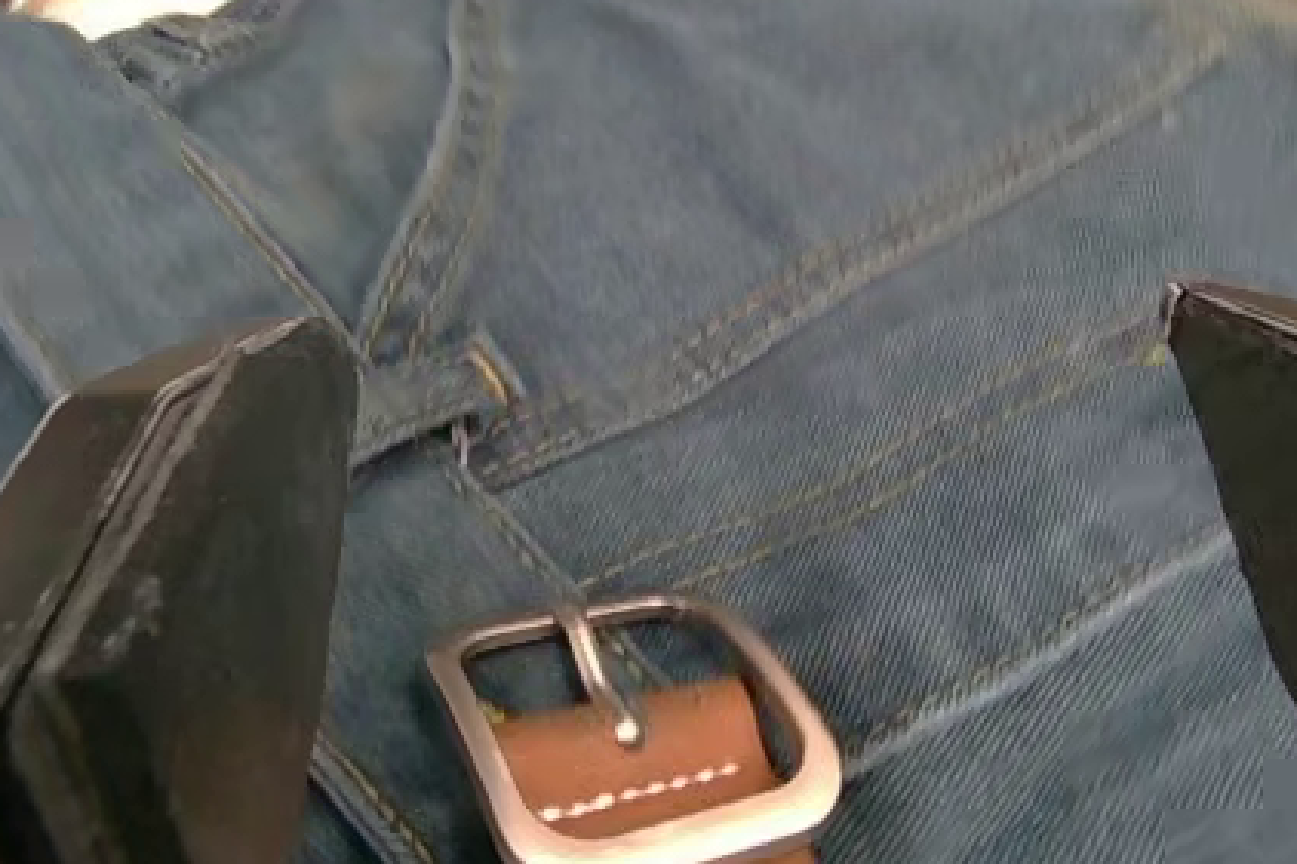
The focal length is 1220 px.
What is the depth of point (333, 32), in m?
0.26
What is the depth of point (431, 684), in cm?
14.3
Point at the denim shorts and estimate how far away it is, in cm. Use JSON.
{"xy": [745, 176], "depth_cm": 23.6}
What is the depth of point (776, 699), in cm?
14.4
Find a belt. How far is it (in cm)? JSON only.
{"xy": [650, 822], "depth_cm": 12.9}
